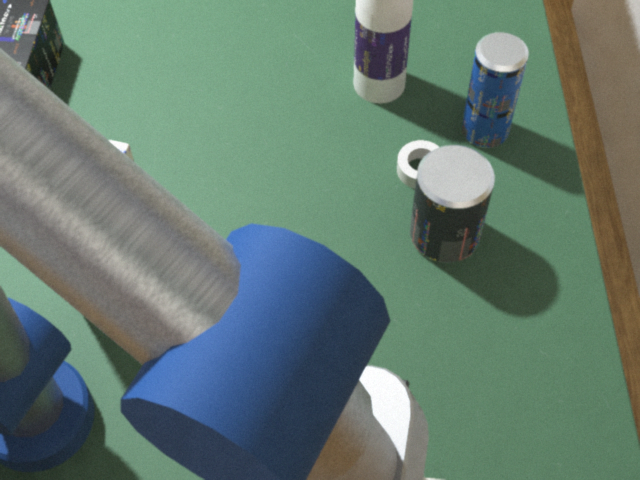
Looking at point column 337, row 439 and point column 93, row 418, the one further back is point column 93, row 418.
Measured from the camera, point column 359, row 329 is 0.389 meters away.
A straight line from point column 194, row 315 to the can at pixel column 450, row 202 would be 0.569 meters long.
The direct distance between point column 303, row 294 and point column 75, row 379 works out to 0.578 meters.
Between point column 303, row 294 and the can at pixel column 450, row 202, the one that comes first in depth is point column 303, row 294.
